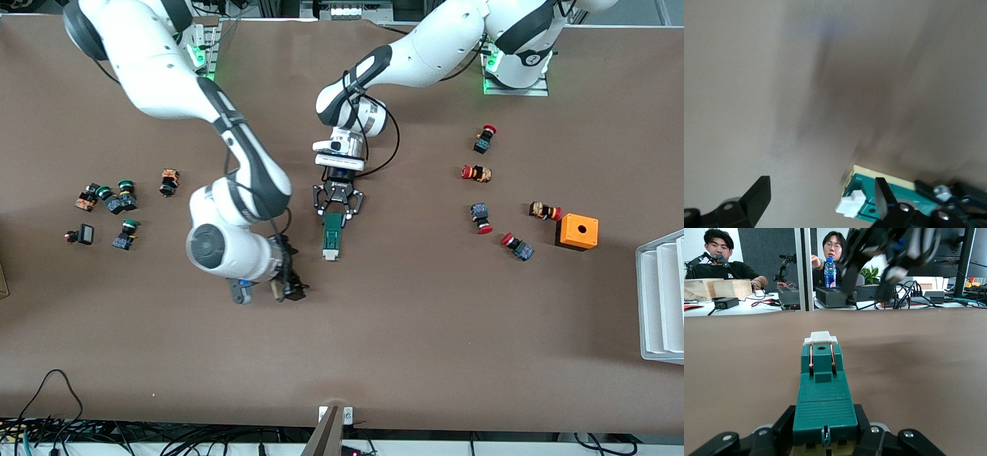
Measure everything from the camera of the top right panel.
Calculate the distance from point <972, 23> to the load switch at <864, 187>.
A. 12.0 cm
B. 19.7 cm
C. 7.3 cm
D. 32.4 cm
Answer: B
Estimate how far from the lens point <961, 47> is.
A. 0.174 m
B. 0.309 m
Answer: A
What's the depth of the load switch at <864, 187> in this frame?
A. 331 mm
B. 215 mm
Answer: B
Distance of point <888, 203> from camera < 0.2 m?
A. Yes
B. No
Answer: A
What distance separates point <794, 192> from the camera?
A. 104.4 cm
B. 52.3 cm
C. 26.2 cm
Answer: C
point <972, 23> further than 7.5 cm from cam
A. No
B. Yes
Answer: B
